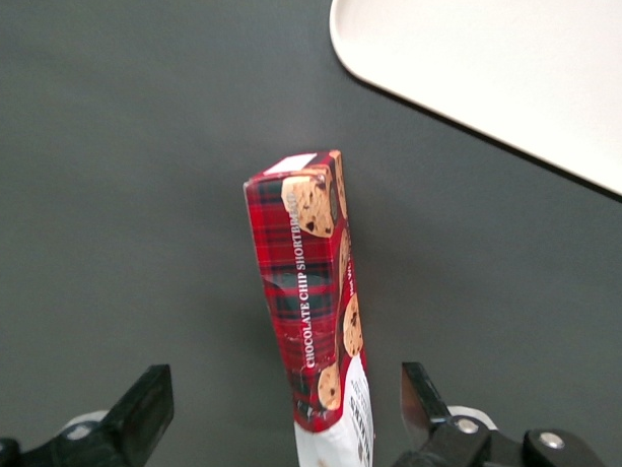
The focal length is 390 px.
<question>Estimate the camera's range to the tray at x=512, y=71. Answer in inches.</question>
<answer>8.2</answer>
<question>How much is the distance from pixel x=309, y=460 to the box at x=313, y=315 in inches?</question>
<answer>3.2</answer>
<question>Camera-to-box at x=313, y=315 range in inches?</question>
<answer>6.5</answer>
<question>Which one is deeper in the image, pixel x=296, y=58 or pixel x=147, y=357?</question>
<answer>pixel x=147, y=357</answer>
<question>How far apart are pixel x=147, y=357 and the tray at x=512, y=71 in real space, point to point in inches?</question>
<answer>12.3</answer>
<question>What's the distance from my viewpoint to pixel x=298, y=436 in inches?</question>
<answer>7.4</answer>
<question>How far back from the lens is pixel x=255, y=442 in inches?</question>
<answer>12.3</answer>
